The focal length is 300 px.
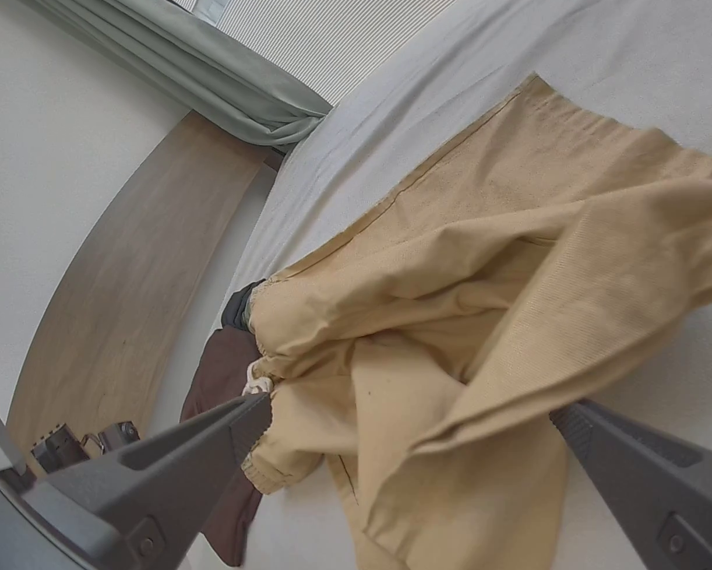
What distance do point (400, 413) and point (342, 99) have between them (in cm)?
129.1

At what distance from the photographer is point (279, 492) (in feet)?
1.032

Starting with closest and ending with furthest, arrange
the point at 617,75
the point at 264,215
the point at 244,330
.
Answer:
the point at 617,75 → the point at 244,330 → the point at 264,215

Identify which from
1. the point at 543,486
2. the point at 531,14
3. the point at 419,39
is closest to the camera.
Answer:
the point at 543,486

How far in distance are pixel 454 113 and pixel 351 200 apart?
0.209m

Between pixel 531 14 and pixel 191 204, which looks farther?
pixel 191 204

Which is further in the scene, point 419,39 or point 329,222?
point 419,39

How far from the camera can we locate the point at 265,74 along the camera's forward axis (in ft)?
3.276

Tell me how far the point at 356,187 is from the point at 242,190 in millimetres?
851

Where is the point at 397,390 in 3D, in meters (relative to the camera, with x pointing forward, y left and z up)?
(0.182, -0.024, -0.065)

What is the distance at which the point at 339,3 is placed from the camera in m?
0.803

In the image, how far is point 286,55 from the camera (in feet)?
3.270

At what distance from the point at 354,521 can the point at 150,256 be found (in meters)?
0.988

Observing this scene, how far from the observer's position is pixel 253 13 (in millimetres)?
862

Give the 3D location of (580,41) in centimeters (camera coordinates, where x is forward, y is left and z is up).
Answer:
(19.5, -22.6, 25.1)

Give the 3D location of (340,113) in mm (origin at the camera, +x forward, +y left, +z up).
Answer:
(916, 67, 564)

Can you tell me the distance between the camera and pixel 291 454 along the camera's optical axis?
242 millimetres

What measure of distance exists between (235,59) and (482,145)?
3.763 feet

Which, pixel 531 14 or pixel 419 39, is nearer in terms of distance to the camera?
pixel 531 14

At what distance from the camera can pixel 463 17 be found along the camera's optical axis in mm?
504

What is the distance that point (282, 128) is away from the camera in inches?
44.77

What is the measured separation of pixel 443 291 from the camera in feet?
0.559
